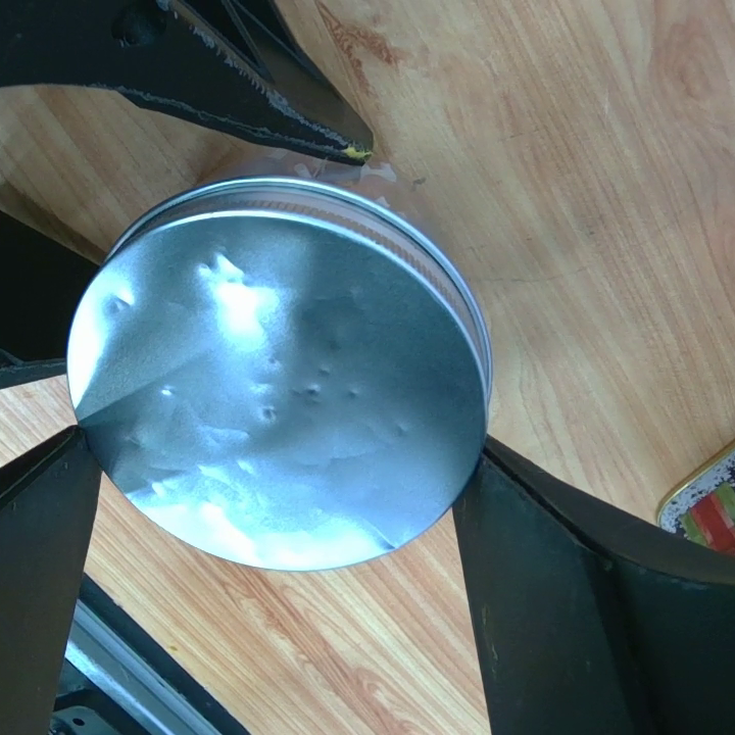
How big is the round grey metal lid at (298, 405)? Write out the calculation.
Real size: about 7.9 cm
Edge pixels: (107, 261), (443, 514)
Apparent size = sqrt((443 - 107)^2 + (514 - 261)^2) = 421 px
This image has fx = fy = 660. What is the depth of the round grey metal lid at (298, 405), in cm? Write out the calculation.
Distance from the camera = focal length * real size / apparent size = 660 * 7.9 / 421 = 12.4 cm
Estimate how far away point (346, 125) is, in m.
0.147
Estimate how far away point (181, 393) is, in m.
0.125
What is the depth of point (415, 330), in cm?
10.9
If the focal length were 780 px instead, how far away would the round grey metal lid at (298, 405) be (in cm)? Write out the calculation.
Distance from the camera = focal length * real size / apparent size = 780 * 7.9 / 421 = 14.6 cm
